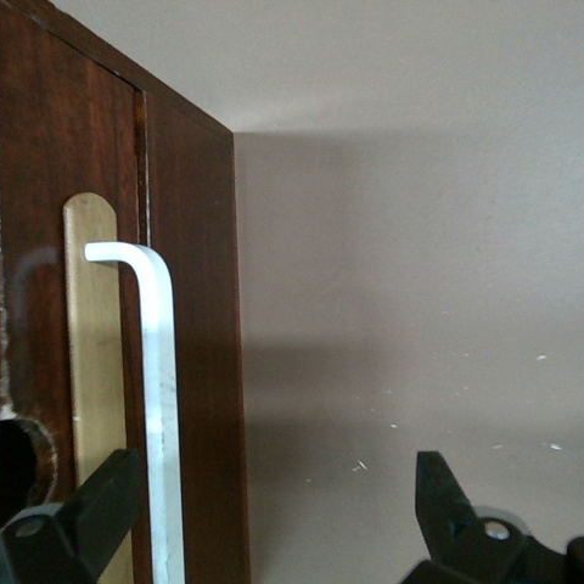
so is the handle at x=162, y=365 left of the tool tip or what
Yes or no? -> yes
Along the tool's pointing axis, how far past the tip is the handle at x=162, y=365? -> Still 18 mm.
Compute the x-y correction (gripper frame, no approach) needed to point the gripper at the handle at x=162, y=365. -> Move 45 mm to the left and 35 mm up.
